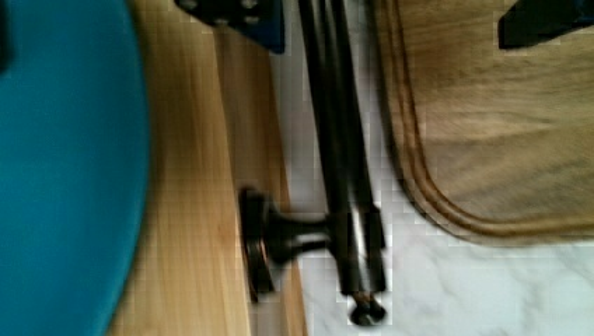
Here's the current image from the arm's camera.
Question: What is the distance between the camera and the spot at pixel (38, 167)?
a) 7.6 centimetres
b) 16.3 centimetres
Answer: b

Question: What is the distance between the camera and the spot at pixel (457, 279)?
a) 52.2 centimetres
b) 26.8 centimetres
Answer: b

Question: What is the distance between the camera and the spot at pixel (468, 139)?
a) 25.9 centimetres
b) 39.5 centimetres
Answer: a

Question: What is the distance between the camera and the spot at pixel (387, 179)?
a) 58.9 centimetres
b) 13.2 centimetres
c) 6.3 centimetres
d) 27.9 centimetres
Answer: d

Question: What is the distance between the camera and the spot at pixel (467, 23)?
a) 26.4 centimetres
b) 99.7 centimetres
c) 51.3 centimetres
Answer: a

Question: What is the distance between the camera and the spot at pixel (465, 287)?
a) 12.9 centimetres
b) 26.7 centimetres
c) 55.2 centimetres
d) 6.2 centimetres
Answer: b

